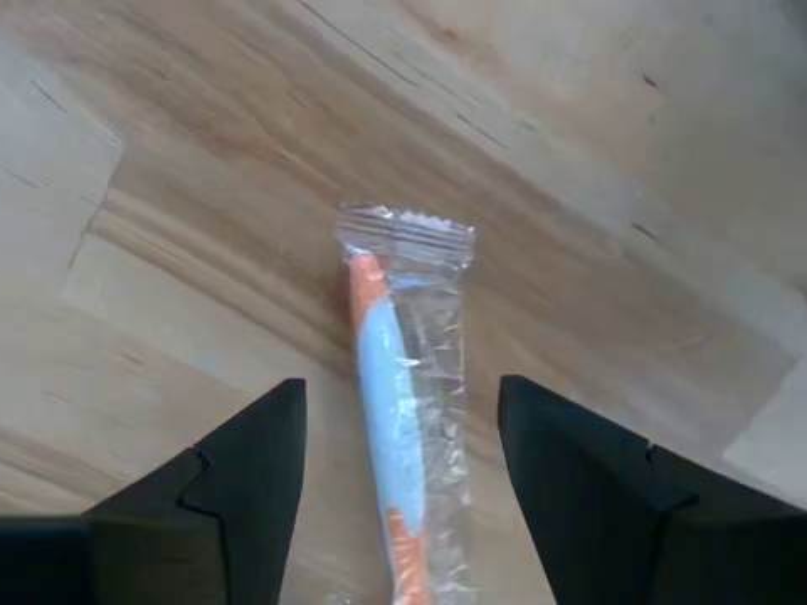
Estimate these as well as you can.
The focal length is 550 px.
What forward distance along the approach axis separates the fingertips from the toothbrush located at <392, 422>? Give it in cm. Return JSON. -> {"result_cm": 1.5}
